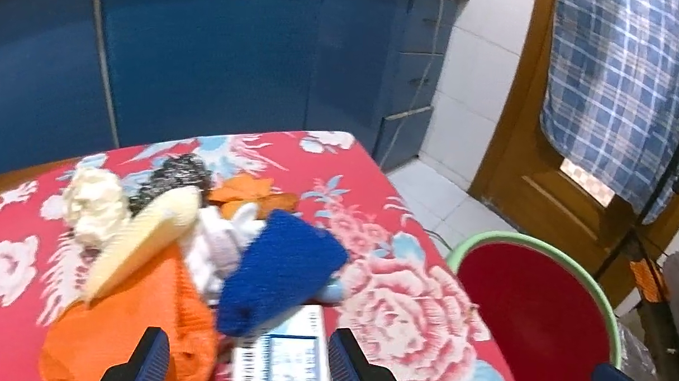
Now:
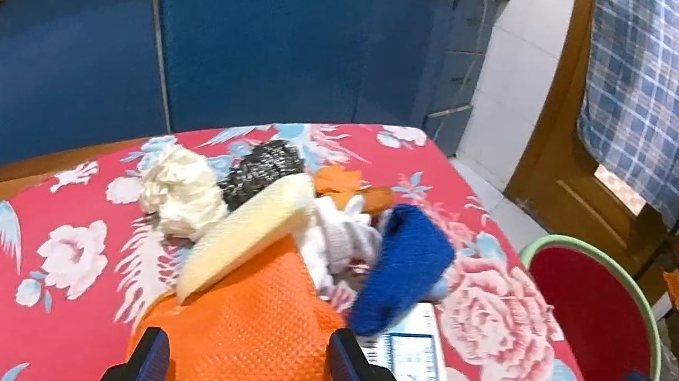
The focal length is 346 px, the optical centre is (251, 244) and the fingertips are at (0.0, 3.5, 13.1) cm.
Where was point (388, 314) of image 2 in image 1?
[249, 315]
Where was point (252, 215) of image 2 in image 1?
[137, 227]
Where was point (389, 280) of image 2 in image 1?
[245, 283]
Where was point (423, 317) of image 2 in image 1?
[308, 319]
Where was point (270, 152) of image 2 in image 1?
[175, 166]
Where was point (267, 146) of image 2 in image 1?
[174, 161]
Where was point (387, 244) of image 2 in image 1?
[248, 248]
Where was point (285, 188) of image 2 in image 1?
[163, 201]
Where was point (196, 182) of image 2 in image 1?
[102, 199]
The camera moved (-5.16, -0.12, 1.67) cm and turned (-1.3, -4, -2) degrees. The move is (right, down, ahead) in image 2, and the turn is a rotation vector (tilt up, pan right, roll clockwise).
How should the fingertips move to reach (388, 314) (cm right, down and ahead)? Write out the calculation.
Match in image 1: (249, 315)
Lens distortion: too large to triangulate
Depth by eye ≈ 14.2 cm
Right of the camera ≈ 6.0 cm
Down from the camera ≈ 3.1 cm
Offset = (right, down, depth) - fingertips = (6.0, 3.1, 14.2) - (0.0, 3.5, 13.1) = (6.0, -0.4, 1.1) cm
Would closing now pinch that exact spot? no
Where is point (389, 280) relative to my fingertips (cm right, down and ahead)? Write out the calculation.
Match in image 1: (245, 283)
Lens distortion: too large to triangulate
Depth by eye ≈ 13.6 cm
Right of the camera ≈ 5.8 cm
Down from the camera ≈ 1.5 cm
Offset = (right, down, depth) - fingertips = (5.8, 1.5, 13.6) - (0.0, 3.5, 13.1) = (5.8, -2.0, 0.5) cm
Would closing now pinch that exact spot? no
